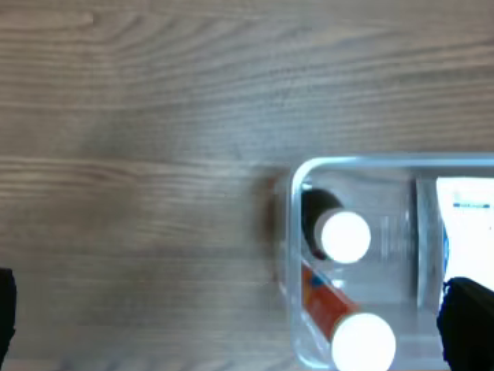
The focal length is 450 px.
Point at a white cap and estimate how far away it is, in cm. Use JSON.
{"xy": [363, 341], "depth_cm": 23.3}
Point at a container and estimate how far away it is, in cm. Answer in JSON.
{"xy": [371, 181], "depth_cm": 38.1}
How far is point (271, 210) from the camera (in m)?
0.372
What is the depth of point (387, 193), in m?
0.381
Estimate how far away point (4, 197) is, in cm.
35.5
